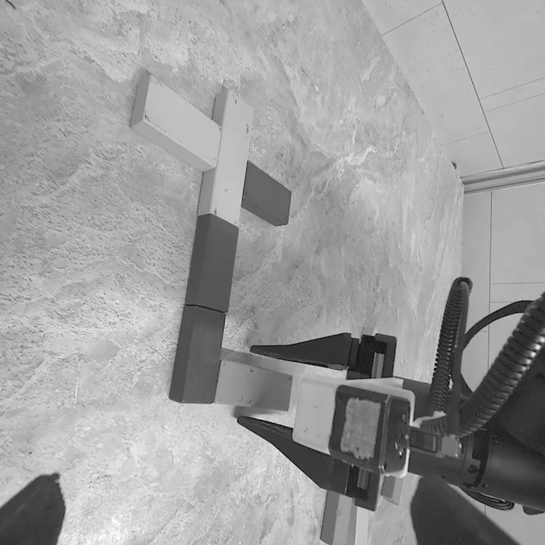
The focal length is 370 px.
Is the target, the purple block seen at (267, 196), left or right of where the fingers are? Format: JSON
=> {"answer": "right"}
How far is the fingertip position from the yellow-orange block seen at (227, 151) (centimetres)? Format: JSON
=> {"answer_cm": 21.6}
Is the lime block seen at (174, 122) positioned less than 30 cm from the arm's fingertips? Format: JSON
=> {"answer": true}
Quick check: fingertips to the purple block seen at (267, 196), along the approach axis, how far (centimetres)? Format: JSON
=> {"answer_cm": 23.1}
